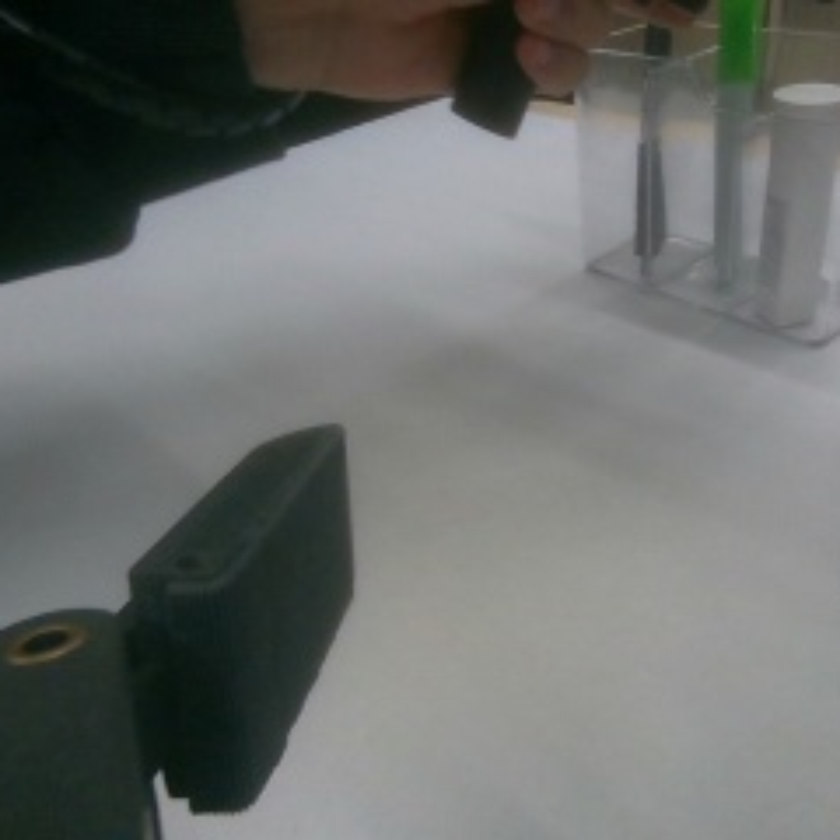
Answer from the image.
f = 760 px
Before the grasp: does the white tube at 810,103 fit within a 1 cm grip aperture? Nope
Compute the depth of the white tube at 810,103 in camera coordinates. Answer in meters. 0.263 m
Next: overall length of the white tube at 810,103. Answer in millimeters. 89 mm
